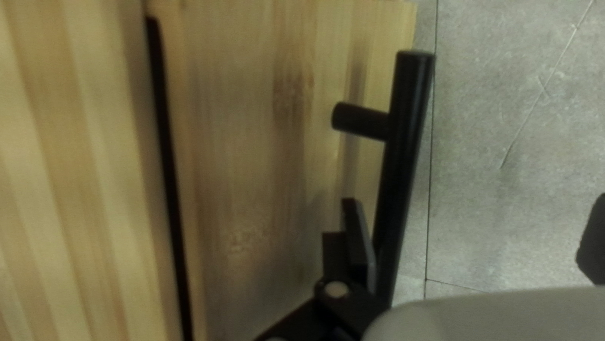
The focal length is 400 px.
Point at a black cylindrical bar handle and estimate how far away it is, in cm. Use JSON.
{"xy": [413, 62], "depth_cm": 11.5}
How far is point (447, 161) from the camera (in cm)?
22.1
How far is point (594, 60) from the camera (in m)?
0.173
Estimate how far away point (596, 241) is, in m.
0.145
